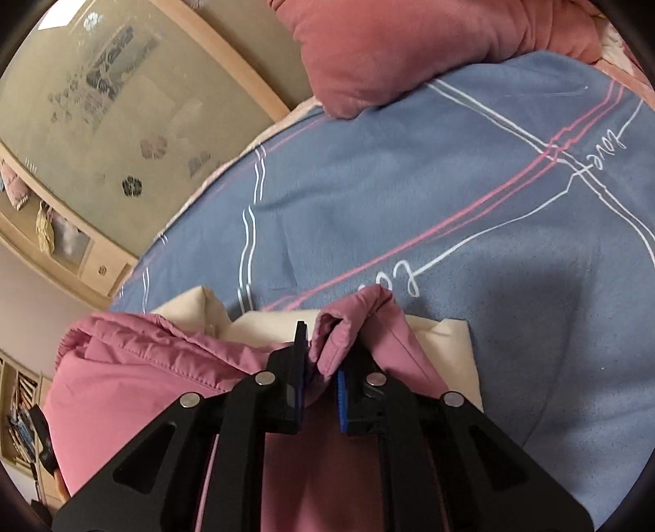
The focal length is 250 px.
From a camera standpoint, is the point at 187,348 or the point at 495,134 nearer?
the point at 187,348

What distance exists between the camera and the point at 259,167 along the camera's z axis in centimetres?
39.8

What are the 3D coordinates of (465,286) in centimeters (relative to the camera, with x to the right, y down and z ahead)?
(8.6, 1.1, 13.6)

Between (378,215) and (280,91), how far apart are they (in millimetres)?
562

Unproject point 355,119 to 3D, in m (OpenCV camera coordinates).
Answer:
(0.046, -0.215, 0.319)

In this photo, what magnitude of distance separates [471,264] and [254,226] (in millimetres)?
259

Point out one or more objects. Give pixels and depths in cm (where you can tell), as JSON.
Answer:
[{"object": "cream panel", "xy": [442, 336]}, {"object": "plush pink quilt", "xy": [389, 49]}, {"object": "bedspread", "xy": [409, 184], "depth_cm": 21.0}]

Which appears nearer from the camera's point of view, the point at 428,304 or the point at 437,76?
the point at 428,304

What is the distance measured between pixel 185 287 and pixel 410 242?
1.090ft

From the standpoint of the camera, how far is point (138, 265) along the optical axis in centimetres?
58.8

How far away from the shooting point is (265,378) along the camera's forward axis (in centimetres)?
7.3

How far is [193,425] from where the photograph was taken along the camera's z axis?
0.053 m

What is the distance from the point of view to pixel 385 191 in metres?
0.223

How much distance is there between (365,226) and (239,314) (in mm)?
154

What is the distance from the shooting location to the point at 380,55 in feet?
0.716

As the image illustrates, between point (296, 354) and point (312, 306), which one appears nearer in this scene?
point (296, 354)

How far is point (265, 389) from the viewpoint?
6.9 centimetres

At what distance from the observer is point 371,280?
0.605 feet
